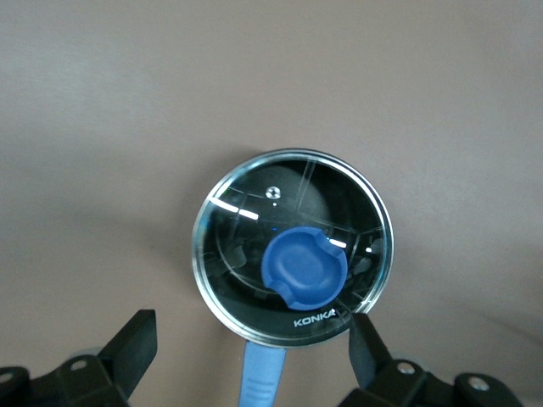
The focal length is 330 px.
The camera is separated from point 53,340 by 34.8 cm.
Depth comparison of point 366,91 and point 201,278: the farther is point 366,91.
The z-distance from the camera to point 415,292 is 37.6 cm.
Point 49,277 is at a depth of 34.3 cm.
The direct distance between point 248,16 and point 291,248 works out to 25.4 cm.
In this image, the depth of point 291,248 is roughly 22.7 cm.
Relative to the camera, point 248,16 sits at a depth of 33.7 cm.
